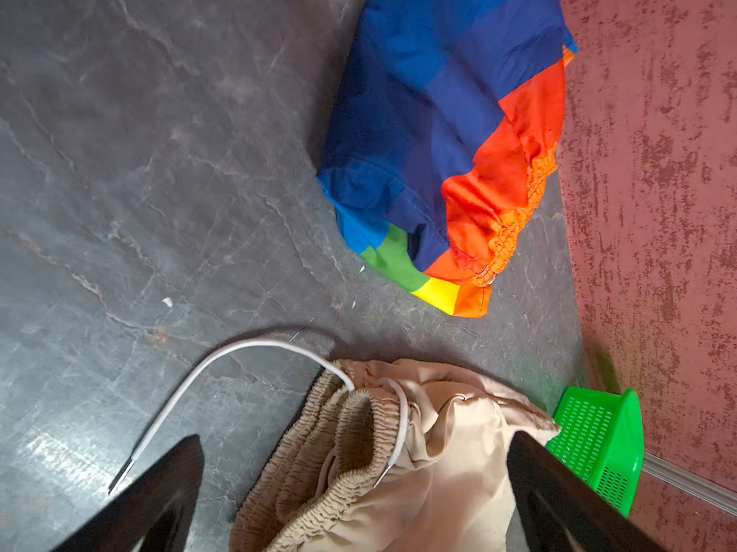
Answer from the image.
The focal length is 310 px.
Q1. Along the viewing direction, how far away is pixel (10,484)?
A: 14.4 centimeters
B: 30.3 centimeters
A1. A

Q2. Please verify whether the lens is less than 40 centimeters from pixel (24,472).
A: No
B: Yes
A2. B

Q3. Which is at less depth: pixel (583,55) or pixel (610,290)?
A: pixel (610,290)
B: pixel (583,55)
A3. B

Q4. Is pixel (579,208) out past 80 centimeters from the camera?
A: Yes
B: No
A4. B

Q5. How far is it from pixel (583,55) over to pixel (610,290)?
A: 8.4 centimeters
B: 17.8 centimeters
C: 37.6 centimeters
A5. C

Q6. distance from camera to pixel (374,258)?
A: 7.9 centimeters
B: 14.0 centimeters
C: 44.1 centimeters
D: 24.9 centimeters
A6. D

